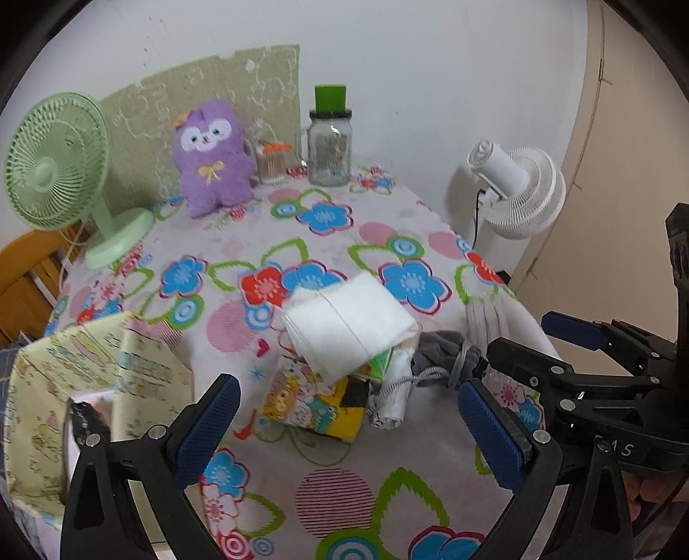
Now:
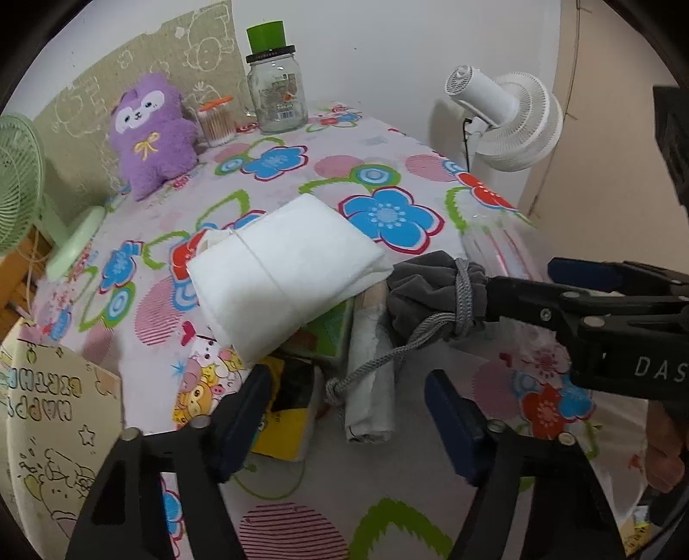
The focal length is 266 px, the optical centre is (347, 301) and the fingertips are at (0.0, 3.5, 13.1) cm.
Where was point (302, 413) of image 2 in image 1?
[360, 410]
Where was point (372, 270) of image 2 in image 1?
[408, 331]
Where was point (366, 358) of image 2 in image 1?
[395, 379]
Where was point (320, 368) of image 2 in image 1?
[372, 385]
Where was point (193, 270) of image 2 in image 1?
[293, 316]
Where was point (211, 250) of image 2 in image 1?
[306, 305]
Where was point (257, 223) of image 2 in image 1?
[337, 290]
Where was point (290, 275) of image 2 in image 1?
[363, 330]
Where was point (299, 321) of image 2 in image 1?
[367, 359]
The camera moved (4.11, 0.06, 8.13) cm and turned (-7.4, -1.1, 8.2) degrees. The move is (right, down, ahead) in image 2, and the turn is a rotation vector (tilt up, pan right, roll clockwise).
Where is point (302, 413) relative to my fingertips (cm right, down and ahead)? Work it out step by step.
In image 1: (360, 410)
Lens distortion: too large to triangulate
Estimated depth ≈ 10.6 cm
Right of the camera ≈ -1.9 cm
Down from the camera ≈ 4.8 cm
From the fingertips = (right, down, depth) - fingertips = (-1.9, 4.8, 10.6) - (0.0, 3.5, 13.1) = (-1.9, 1.3, -2.5) cm
Is that point where the fingertips would close? maybe
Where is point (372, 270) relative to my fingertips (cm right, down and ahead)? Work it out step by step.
In image 1: (408, 331)
Lens distortion: small
With the camera's turn undone = (408, 331) rotated by (7.4, 1.1, -8.2) degrees = (414, 287)
Parallax in x = 414 - 372 = 42 px
Pixels from centre = 414 - 347 = 67 px
Depth = (focal length × move right - pixels from centre × move ahead) / parallax = (266 × 4.11 - 67 × 8.13) / 42 = (1093.26 - 544.71) / 42 = 548.55 / 42 = 13.1 cm
Right of the camera = (x - centre x) × depth / focal length = (372 - 347) × 13.1 / 266 = 1.2 cm
Down from the camera = (y - centre y) × depth / focal length = (270 - 301) × 13.1 / 266 = -1.5 cm
From the fingertips = (right, down, depth) - fingertips = (1.2, -1.5, 13.1) - (0.0, 3.5, 13.1) = (1.2, -5.0, 0.0) cm
Is that point where the fingertips would close? no
